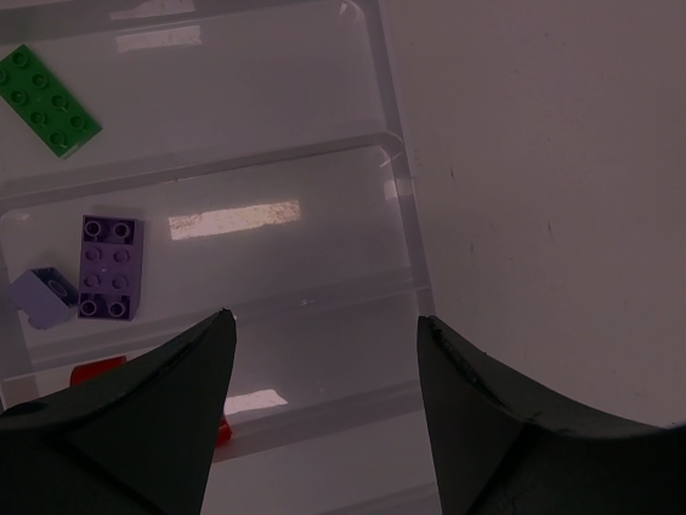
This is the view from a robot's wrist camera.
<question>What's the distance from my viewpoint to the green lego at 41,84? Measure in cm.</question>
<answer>Around 29.1 cm.</answer>
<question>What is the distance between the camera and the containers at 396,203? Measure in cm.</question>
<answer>Around 33.5 cm.</answer>
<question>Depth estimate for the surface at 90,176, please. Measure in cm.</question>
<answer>Around 30.5 cm.</answer>
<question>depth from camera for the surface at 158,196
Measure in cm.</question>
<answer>Around 31.1 cm.</answer>
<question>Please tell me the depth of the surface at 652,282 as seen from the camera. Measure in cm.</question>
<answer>Around 37.1 cm.</answer>
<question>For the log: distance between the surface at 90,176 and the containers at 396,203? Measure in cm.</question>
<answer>Around 20.3 cm.</answer>
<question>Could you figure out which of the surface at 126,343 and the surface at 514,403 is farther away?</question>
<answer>The surface at 126,343.</answer>
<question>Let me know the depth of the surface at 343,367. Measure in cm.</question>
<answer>Around 33.2 cm.</answer>
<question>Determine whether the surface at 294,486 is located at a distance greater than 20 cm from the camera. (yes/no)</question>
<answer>Yes.</answer>
